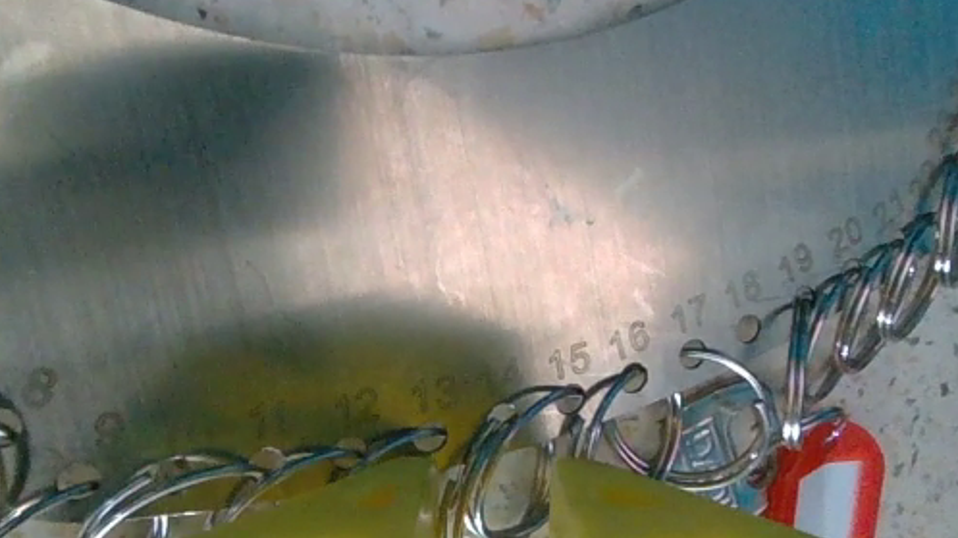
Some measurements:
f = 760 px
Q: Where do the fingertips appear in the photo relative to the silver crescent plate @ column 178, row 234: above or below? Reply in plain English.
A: In the photo, the fingertips are below the silver crescent plate @ column 178, row 234.
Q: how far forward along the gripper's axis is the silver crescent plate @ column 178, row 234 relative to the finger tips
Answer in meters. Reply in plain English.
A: The axial distance from the jaws to the silver crescent plate @ column 178, row 234 is 0.008 m.
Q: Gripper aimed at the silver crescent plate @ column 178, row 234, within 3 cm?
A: no
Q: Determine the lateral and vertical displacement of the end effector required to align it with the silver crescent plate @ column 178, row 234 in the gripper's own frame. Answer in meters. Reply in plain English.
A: To center the silver crescent plate @ column 178, row 234 on the tool axis, the gripper moves 0.036 m to the left and 0.032 m up.
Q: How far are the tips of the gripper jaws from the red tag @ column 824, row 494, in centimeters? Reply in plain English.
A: The red tag @ column 824, row 494 sits 6.7 cm from the gripper's fingertips.
